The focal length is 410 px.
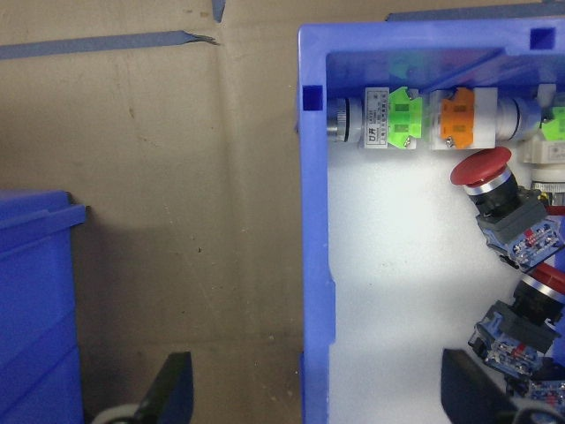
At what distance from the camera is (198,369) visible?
1.095 ft

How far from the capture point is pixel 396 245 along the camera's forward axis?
0.965 ft

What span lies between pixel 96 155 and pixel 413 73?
0.233 m

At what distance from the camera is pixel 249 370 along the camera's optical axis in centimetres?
33.3

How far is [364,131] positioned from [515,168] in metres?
0.112

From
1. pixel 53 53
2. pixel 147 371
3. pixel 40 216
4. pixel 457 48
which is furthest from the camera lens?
pixel 147 371

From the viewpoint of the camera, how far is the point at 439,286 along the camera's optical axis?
11.73 inches

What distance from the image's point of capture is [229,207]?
31.4 centimetres

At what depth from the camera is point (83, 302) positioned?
0.326m

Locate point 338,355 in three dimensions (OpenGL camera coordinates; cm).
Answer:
(3.9, -10.8, -30.6)

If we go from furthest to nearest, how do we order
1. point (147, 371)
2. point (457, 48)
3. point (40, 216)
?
point (147, 371)
point (40, 216)
point (457, 48)

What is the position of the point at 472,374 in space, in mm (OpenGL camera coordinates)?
(57, -50, -124)

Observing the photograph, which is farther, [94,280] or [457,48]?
[94,280]

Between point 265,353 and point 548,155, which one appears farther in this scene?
point 265,353

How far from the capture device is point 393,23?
16.7cm

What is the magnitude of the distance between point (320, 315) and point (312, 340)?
1.3 centimetres

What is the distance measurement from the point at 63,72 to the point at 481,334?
358mm

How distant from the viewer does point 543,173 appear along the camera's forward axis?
0.263 metres

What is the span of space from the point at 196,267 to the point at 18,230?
125mm

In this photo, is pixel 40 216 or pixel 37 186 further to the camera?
pixel 37 186

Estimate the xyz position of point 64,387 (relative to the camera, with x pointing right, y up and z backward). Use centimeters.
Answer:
(-16.6, -13.2, -30.5)

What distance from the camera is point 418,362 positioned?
308 mm

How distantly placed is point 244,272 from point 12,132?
0.205m
